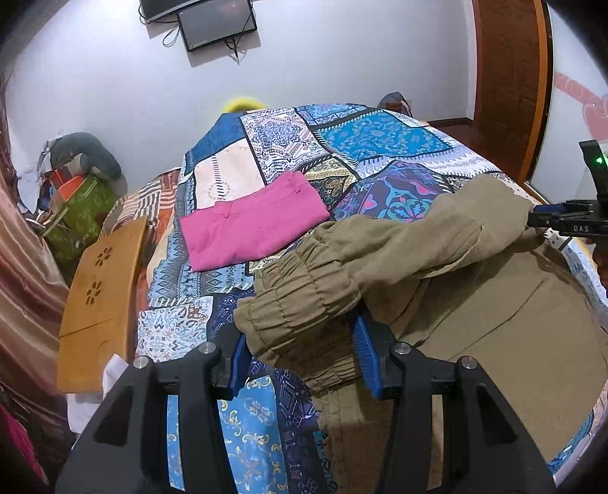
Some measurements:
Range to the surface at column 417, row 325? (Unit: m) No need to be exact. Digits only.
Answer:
0.14
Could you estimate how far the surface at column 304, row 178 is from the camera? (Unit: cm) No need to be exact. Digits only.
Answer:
43
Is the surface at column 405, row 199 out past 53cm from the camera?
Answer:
No
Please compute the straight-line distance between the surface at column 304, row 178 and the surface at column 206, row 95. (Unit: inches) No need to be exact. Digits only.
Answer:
45
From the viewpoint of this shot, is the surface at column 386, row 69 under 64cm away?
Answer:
No
